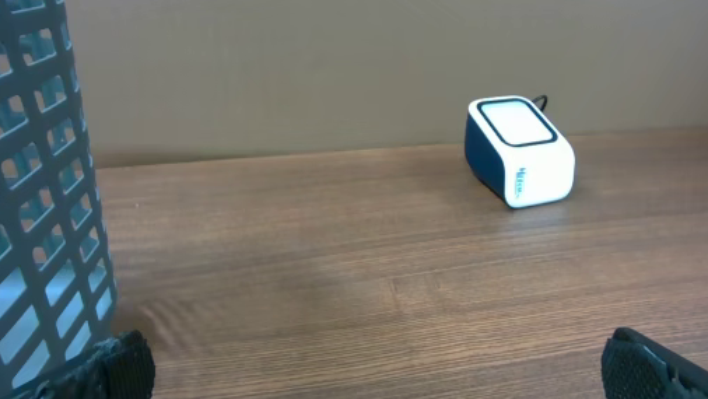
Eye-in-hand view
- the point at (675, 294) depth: 35.9 centimeters
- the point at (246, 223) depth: 48.0 centimeters
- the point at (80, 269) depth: 27.5 centimeters
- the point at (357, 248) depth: 43.5 centimeters
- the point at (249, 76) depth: 57.8 centimeters
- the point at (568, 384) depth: 29.2 centimeters
